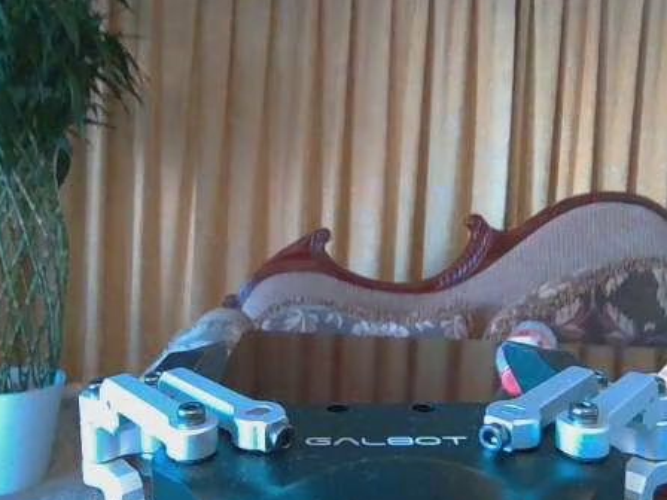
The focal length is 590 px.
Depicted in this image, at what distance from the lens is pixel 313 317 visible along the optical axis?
1.878 m

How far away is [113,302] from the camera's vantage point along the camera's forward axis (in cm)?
269.6

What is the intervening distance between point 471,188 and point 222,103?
1.187 meters

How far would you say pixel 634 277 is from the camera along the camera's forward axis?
6.151ft

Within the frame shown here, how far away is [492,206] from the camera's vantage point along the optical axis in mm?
2608

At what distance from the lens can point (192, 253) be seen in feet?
8.814

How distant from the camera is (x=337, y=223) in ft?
8.751

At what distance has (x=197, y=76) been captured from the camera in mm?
2595

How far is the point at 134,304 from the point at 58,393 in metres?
0.642

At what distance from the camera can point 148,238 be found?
8.762 feet

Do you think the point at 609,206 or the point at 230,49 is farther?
the point at 230,49

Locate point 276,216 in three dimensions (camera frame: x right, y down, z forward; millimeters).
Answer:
(-259, -156, 2667)

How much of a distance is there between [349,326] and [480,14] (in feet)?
5.211

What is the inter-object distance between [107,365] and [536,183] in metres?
2.120

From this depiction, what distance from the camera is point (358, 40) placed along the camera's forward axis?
258.1cm

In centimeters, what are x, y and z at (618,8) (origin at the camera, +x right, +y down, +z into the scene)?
(130.6, -110.9, 260.0)

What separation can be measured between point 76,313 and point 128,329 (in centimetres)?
24.2

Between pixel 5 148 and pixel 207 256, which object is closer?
pixel 5 148

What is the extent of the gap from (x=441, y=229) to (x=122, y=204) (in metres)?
1.449

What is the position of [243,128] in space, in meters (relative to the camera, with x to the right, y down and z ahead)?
(-0.405, -0.550, 2.621)

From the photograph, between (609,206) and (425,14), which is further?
(425,14)
